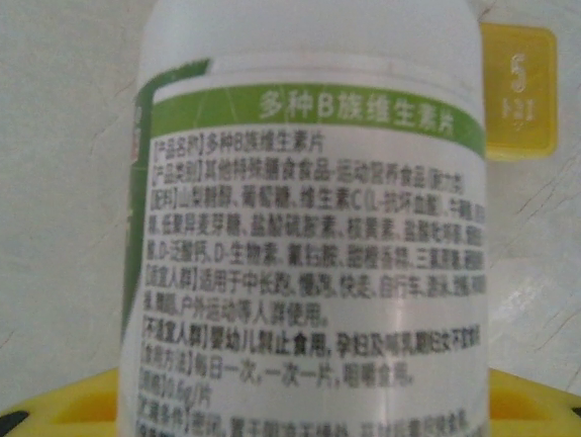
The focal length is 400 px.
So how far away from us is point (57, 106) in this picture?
12.9 cm

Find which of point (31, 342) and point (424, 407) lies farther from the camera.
point (31, 342)

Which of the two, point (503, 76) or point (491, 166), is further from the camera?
point (491, 166)

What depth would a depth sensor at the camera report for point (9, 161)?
12.6 cm

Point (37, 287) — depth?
12.5 cm

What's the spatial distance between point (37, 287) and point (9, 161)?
4.1 cm

